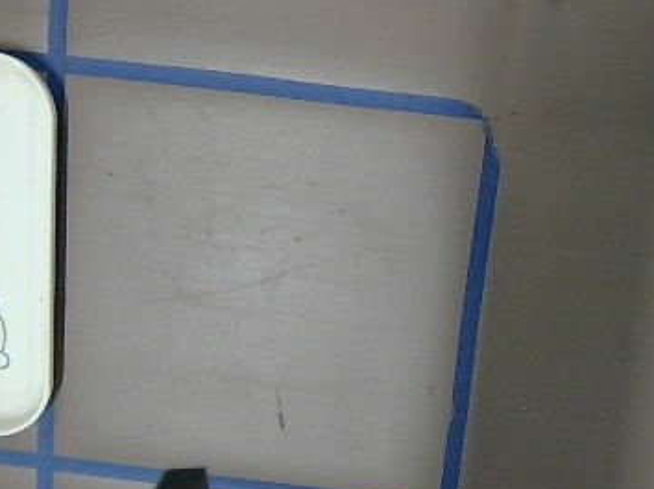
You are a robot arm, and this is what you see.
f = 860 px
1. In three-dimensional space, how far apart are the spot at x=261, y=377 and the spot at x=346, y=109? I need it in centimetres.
16 cm
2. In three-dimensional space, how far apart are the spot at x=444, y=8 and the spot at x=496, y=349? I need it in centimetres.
19 cm
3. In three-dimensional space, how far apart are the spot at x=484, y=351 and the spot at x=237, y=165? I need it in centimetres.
17 cm
